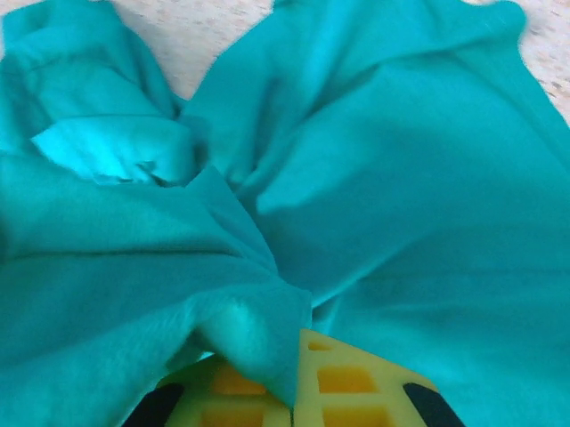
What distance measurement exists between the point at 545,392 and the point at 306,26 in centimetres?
25.6

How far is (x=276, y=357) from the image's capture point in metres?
0.066

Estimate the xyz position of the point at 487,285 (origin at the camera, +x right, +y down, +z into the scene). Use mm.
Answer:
(105, 36, 180)

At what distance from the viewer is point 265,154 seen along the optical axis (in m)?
0.229

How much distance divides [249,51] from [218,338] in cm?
23.5

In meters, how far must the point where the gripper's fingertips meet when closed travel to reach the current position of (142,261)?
0.048

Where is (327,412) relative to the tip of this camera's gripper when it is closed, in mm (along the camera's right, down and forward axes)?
(5, -2, -36)

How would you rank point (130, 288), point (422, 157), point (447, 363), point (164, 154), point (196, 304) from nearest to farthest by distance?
1. point (196, 304)
2. point (130, 288)
3. point (447, 363)
4. point (422, 157)
5. point (164, 154)

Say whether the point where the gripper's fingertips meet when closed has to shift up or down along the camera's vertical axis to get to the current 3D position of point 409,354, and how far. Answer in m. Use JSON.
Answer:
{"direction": "down", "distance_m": 0.037}

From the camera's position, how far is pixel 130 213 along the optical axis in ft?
0.338

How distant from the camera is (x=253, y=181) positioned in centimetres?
22.3

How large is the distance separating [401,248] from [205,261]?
0.128 m

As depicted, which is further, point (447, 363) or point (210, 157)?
point (210, 157)

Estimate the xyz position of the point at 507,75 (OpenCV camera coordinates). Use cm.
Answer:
(12.5, -8.1, 19.6)

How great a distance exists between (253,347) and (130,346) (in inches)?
0.88

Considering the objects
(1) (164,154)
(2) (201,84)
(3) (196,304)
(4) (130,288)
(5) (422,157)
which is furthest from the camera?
(2) (201,84)

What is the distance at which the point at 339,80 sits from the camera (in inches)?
8.98

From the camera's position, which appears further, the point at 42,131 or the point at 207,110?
the point at 42,131

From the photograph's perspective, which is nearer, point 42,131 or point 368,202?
point 368,202

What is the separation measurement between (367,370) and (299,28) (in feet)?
0.791

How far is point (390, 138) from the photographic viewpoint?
20.6cm

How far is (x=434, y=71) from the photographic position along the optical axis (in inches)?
8.08

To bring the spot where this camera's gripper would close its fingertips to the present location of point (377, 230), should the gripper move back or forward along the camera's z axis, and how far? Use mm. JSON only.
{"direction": "forward", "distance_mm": 106}

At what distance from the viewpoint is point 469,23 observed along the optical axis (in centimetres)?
20.5

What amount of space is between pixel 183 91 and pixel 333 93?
11.9 cm

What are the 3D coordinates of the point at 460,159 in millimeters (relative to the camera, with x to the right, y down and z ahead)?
(98, -32, 194)

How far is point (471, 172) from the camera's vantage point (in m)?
0.192
